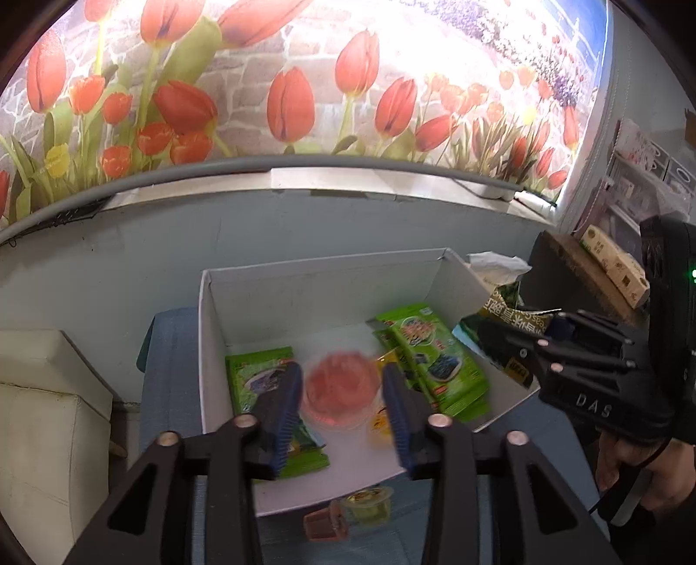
So how much further back is point 506,134 than point 456,406, then?
11.9 centimetres
Of the two, point 496,308 and point 160,307, which is closest to the camera?
point 496,308
I'm wondering how far point 180,497 is from point 496,308.
18.9 centimetres
How far does point 456,406 sit from point 506,134?
48.5 centimetres
From point 179,155, how far is point 563,374?
40.0 centimetres
How far into the scene is point 179,155, counting from the camera?
24.6 centimetres
Distance of point 563,374 from the lens?
8.8 centimetres
